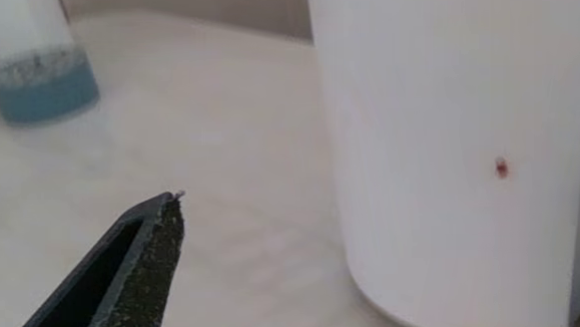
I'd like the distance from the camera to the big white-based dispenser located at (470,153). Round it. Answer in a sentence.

The big white-based dispenser located at (470,153) appears at a camera distance of 34 centimetres.

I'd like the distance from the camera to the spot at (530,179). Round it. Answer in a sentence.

The spot at (530,179) appears at a camera distance of 33 centimetres.

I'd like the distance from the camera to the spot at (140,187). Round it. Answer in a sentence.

The spot at (140,187) appears at a camera distance of 65 centimetres.

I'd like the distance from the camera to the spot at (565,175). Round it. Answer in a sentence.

The spot at (565,175) appears at a camera distance of 33 centimetres.

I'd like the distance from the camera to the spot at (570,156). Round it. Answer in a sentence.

The spot at (570,156) appears at a camera distance of 32 centimetres.

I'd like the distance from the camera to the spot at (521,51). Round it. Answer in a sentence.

The spot at (521,51) appears at a camera distance of 31 centimetres.

